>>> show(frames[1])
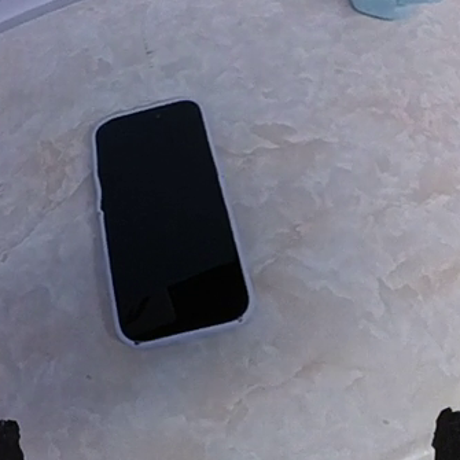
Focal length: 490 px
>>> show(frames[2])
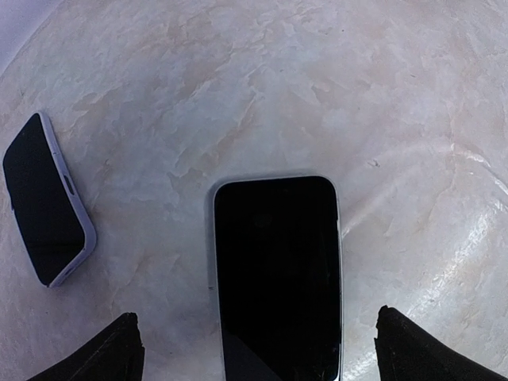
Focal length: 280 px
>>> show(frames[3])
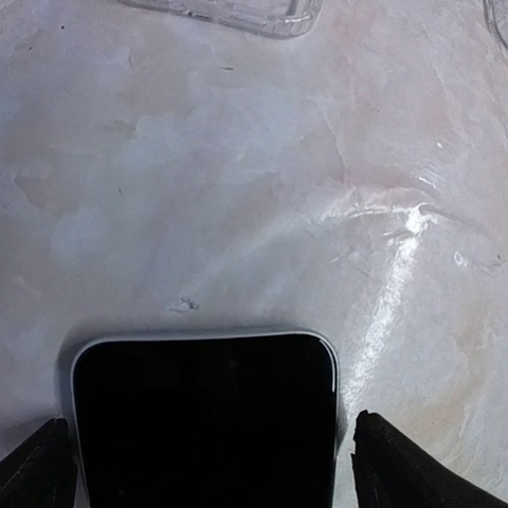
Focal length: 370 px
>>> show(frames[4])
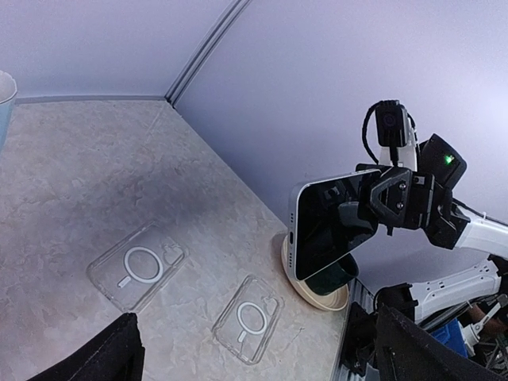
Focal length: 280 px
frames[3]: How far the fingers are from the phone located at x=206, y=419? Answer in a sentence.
It's 0.008 m.

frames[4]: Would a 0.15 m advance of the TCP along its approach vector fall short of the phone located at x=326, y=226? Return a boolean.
false

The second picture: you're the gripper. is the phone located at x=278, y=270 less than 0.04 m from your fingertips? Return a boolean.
false

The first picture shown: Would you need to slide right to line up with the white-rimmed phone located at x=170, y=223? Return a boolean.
false

